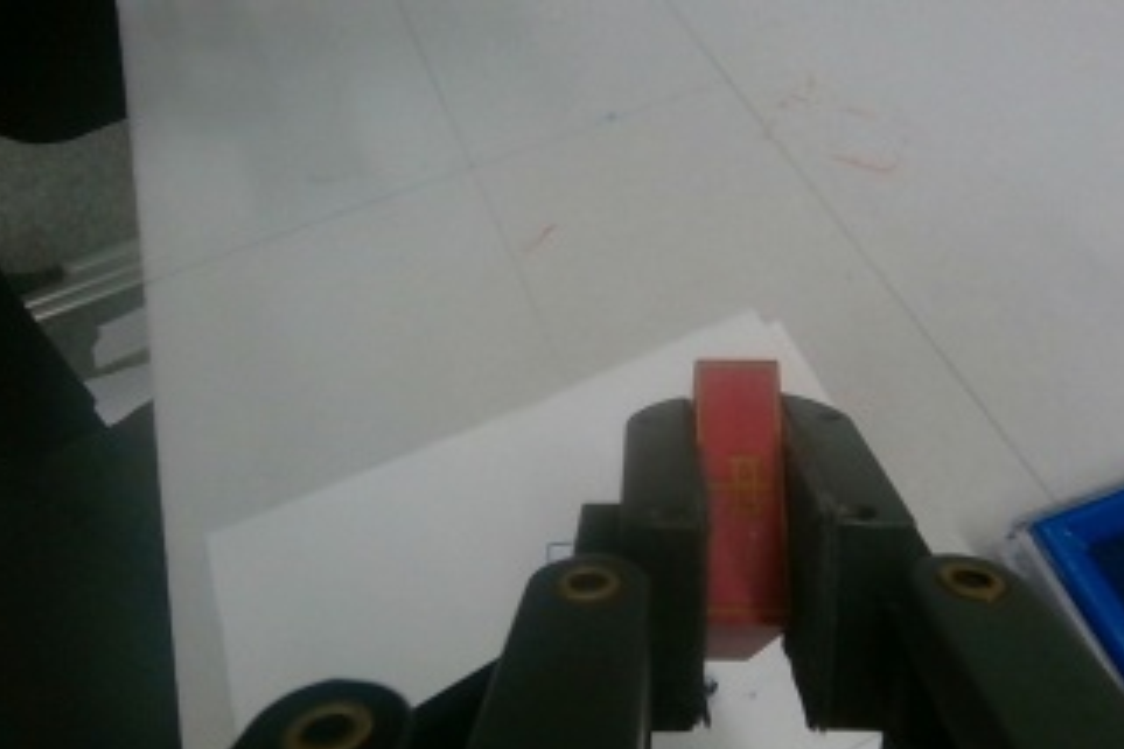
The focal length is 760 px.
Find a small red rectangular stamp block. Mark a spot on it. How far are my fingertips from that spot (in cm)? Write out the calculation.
Where the fingertips would meet: at (724, 463), depth ~ 11.2 cm
Small red rectangular stamp block: at (737, 488), depth ~ 9.3 cm
Ahead = object depth - fingertip depth = 9.3 - 11.2 = -1.9 cm
Right of the fingertips ~ 0.0 cm
Down from the fingertips ~ 0.2 cm
Distance = sqrt(ahead**2 + right**2 + down**2) = sqrt((-1.9)**2 + 0.0**2 + 0.2**2) = 1.9 cm
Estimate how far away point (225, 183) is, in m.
0.252
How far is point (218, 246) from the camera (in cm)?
23.8
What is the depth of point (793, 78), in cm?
25.8
